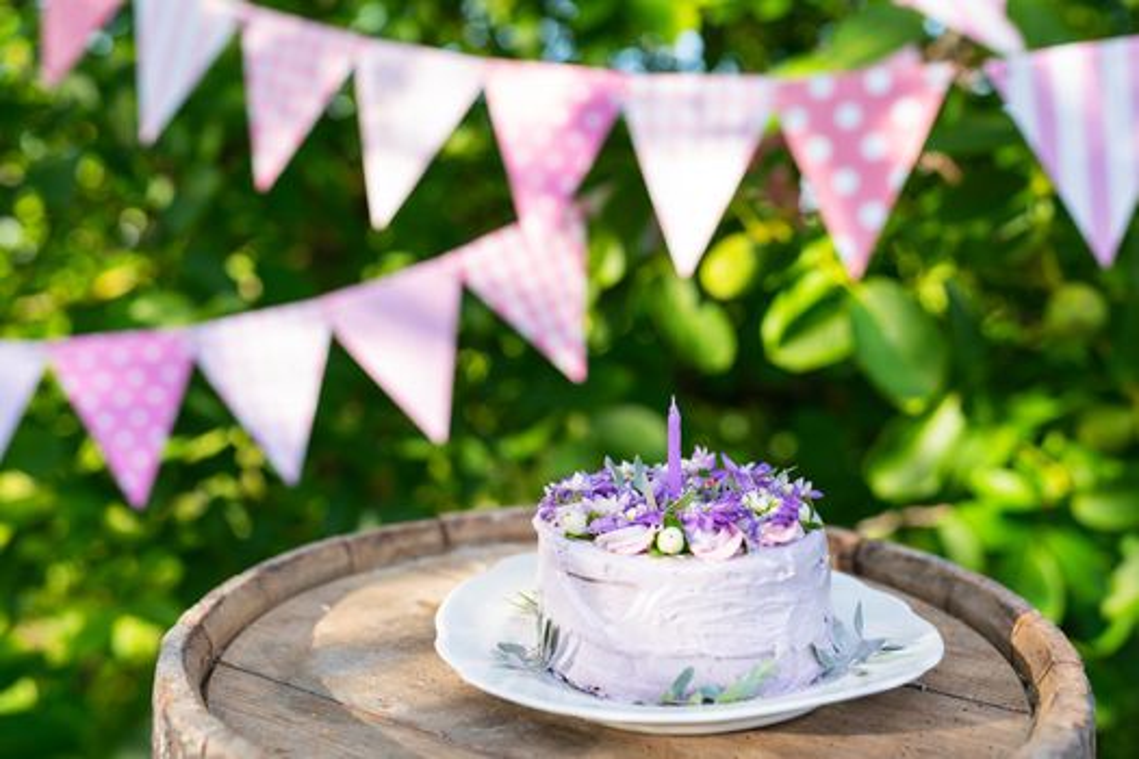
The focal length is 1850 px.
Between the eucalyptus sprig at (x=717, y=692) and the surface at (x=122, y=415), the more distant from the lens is the surface at (x=122, y=415).
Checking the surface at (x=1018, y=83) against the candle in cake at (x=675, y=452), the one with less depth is the candle in cake at (x=675, y=452).
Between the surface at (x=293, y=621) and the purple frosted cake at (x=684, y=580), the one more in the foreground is the purple frosted cake at (x=684, y=580).
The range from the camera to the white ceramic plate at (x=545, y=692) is 94.3 cm.
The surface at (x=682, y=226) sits 126.4 cm from the camera.
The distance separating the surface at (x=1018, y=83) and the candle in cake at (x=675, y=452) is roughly 40.0 cm.
